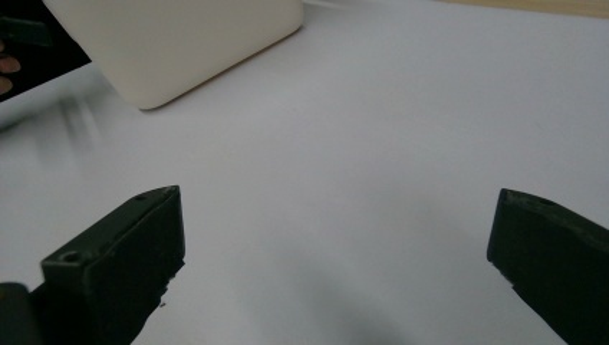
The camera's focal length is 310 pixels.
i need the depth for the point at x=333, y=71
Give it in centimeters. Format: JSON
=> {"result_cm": 30.8}
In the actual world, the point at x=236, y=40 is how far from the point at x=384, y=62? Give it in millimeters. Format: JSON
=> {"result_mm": 165}
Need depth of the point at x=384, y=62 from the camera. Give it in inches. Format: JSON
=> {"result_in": 11.7}
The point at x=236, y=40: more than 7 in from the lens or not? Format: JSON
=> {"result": true}
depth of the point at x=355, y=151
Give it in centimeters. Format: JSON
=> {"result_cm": 22.4}
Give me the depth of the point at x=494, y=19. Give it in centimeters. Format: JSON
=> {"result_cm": 30.2}
